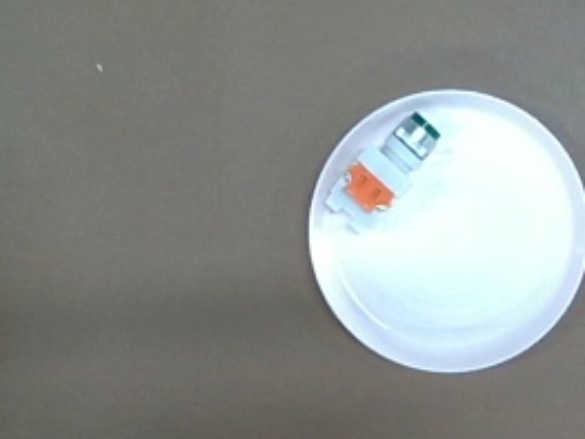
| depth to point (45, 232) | 0.625m. |
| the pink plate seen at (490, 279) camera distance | 0.571m. |
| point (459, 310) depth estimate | 0.575m. |
